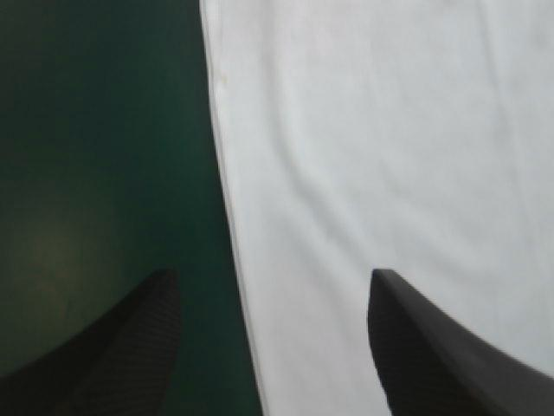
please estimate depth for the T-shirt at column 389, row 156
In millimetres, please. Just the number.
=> 234
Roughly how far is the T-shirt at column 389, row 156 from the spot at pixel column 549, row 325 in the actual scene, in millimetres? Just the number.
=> 132
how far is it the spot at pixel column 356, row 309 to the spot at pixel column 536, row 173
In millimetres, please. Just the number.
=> 125
